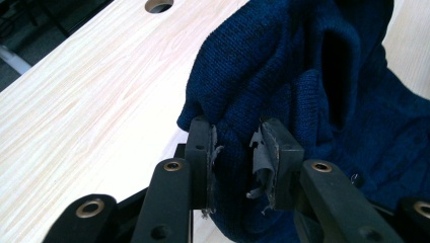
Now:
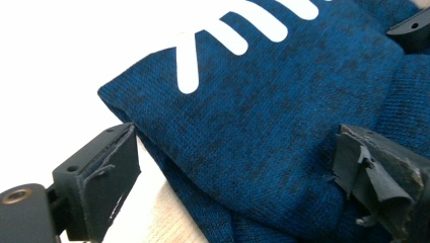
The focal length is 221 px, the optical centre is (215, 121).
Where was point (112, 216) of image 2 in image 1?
on the gripper
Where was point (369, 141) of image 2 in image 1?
on the gripper
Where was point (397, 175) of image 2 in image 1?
on the gripper
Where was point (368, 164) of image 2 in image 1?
on the gripper
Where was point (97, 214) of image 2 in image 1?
on the gripper
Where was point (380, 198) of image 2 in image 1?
on the gripper
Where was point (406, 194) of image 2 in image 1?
on the gripper
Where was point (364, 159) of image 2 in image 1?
on the gripper
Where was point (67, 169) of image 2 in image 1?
on the gripper
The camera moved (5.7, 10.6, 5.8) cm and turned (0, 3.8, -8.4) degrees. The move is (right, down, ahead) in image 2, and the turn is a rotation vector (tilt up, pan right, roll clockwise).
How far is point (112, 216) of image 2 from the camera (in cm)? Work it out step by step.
Same point in image 1: it moves with the camera, so can't triangulate
Depth by eye ~ 7.4 cm
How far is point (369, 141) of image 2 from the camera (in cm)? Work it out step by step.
Same point in image 1: it moves with the camera, so can't triangulate
Depth by eye ~ 7.7 cm
